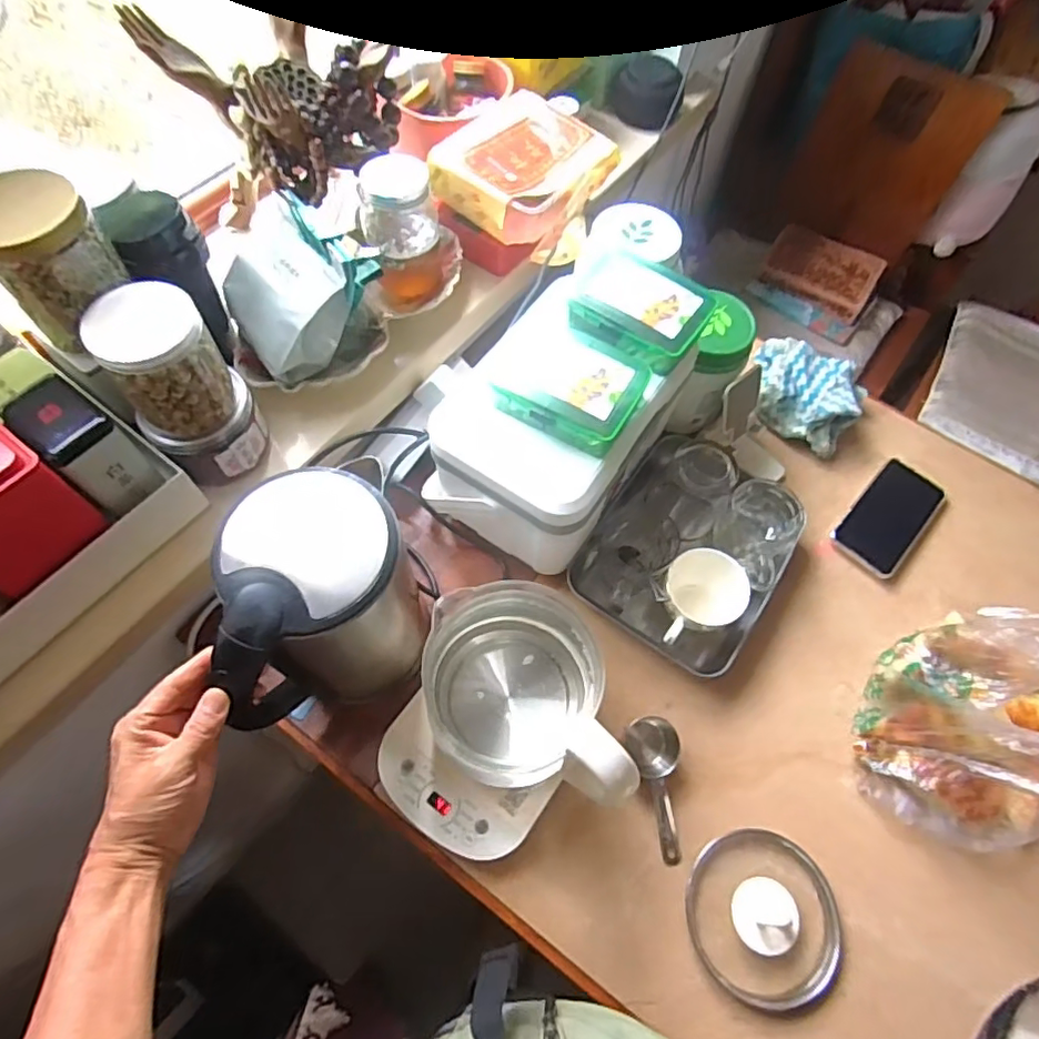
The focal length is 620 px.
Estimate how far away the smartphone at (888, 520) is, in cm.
76.5
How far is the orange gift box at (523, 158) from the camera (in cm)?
74.2
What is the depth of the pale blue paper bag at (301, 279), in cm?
62.1
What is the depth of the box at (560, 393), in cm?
58.3
